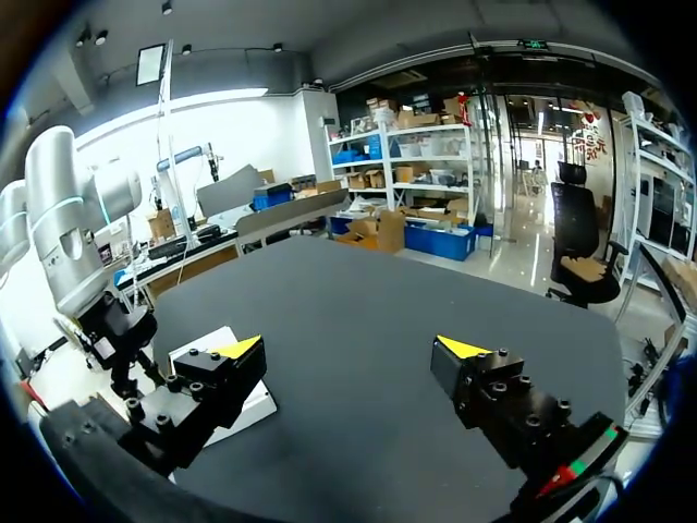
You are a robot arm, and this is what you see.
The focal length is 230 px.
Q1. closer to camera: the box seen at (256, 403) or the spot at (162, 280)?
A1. box seen at (256, 403)

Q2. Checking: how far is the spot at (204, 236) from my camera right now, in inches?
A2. 51.0

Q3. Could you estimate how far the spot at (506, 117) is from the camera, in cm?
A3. 290.1

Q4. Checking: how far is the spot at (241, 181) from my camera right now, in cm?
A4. 284.9

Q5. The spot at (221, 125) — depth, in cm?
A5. 264.2

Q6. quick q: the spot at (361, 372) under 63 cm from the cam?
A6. yes

